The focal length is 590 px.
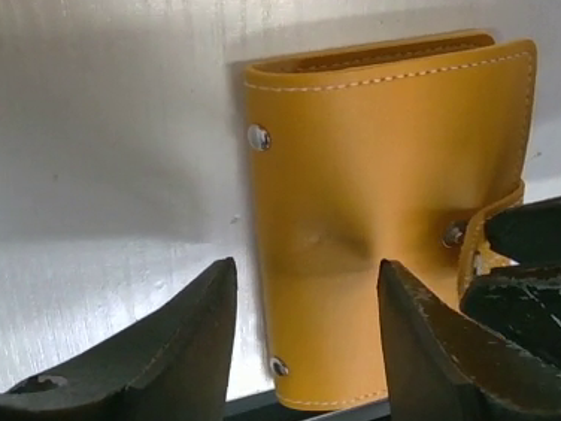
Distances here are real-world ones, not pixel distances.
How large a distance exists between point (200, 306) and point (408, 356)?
0.041 m

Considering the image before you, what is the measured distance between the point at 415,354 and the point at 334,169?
0.052 metres

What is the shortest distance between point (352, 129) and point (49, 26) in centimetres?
6.9

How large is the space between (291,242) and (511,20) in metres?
0.088

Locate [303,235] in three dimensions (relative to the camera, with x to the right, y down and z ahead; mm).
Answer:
(6, 6, 150)

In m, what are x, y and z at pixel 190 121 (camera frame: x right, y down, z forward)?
(-0.022, -0.021, 0.142)

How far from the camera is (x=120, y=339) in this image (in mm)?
95

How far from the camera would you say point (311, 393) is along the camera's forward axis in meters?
0.174

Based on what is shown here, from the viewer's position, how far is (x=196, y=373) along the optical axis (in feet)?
0.353

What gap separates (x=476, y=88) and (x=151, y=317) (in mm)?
96

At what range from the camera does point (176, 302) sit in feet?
0.373

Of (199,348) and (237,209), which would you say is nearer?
(199,348)

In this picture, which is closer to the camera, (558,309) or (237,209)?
(558,309)

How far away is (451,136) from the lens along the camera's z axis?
14.8cm

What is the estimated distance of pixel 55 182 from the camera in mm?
137

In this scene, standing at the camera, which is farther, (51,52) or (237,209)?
(237,209)

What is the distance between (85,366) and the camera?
0.083 m

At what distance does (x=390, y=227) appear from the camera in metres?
0.153

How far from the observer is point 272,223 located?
0.152m

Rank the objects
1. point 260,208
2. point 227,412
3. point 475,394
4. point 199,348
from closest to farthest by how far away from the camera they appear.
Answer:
point 475,394 < point 199,348 < point 260,208 < point 227,412

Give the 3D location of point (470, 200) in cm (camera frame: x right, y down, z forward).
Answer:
(5.2, -0.3, 15.9)

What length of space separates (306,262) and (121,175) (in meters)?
0.051

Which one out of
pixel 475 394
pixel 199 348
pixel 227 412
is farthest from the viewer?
pixel 227 412
